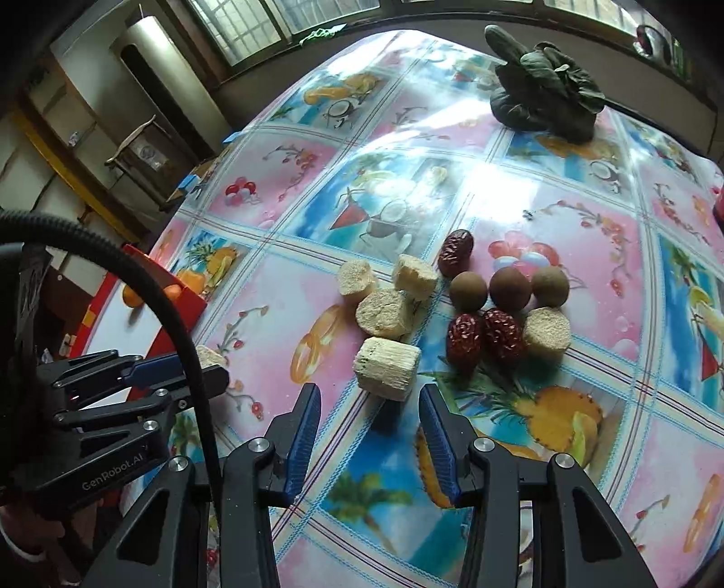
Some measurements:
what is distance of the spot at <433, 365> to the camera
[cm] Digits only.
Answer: 14.1
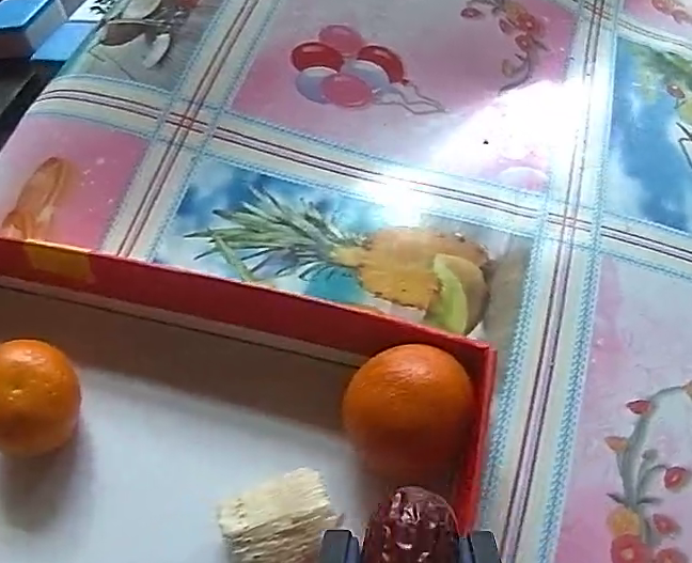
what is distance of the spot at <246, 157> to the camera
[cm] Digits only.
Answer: 24.7
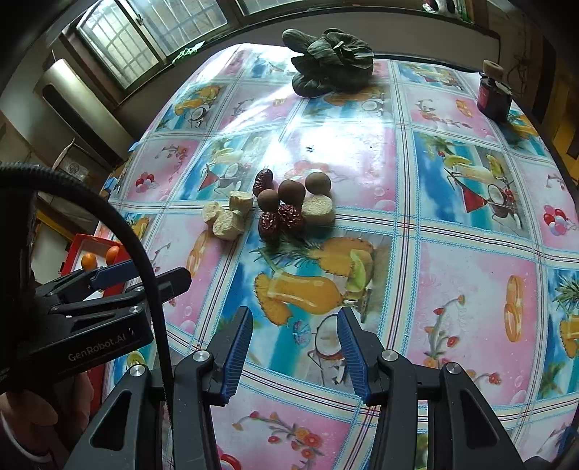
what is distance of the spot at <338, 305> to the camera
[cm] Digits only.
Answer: 15.9
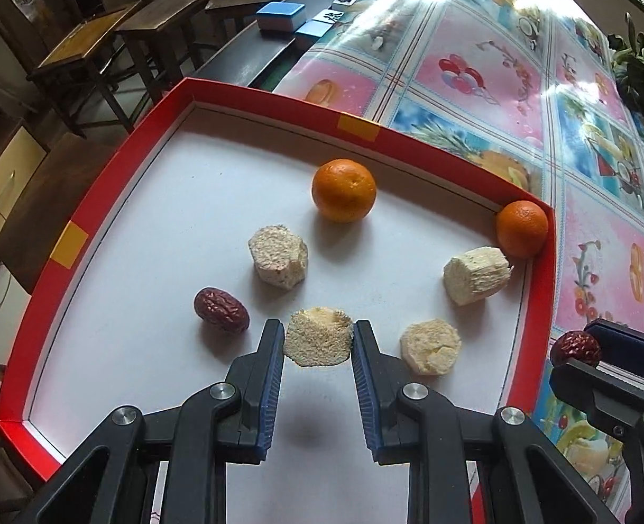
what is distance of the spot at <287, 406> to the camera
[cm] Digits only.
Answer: 14.5
